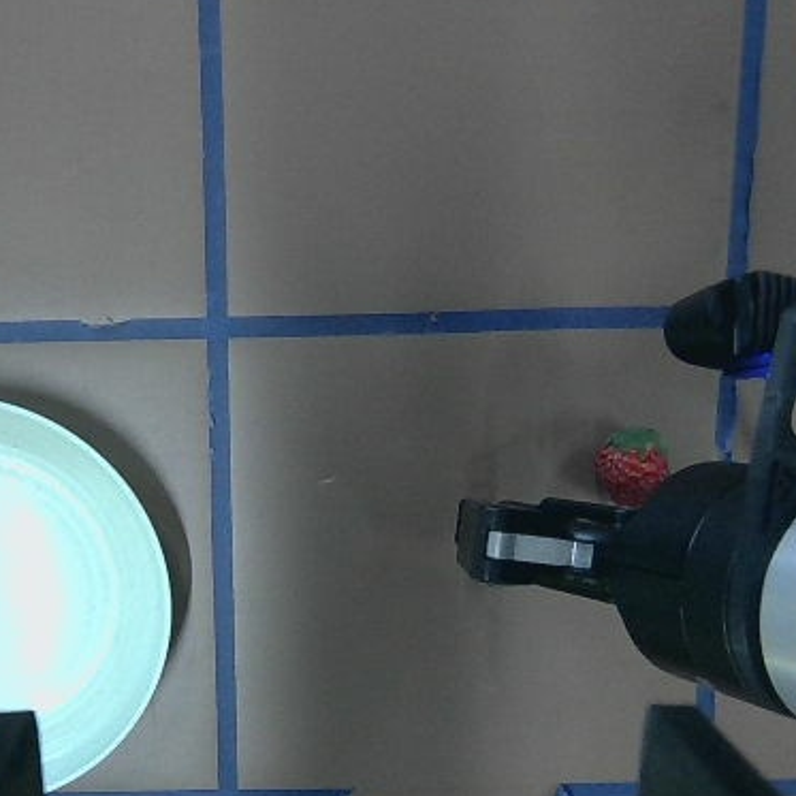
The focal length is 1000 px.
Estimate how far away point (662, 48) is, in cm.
43.6
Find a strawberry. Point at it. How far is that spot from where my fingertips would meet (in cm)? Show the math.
Where the fingertips would meet: at (338, 737), depth ≈ 15.9 cm
Strawberry: at (630, 462), depth ≈ 44.3 cm
Forward = object depth − fingertip depth = 44.3 − 15.9 = 28.4 cm
Right of the fingertips ≈ 15.0 cm
Down from the fingertips ≈ -5.3 cm
Distance = √(forward² + right² + down²) = √(28.4² + 15.0² + (-5.3)²) = 32.6 cm
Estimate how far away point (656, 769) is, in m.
0.140
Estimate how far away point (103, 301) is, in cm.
45.8
